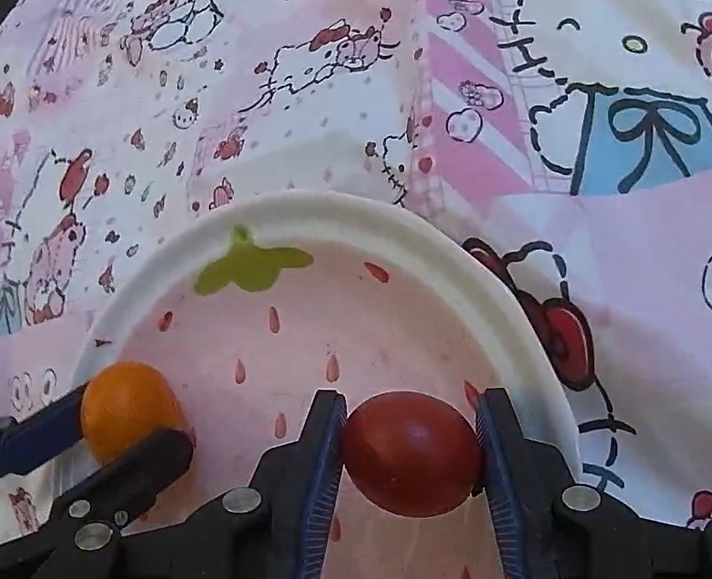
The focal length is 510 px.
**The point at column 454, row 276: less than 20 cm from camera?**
yep

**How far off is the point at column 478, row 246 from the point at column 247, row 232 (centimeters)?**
about 8.6 cm

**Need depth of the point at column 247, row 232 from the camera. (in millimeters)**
about 179 mm

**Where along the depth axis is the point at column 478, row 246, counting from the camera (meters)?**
about 0.132 m

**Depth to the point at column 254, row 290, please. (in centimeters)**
about 18.5 cm

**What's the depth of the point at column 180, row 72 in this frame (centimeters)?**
about 25.8 cm

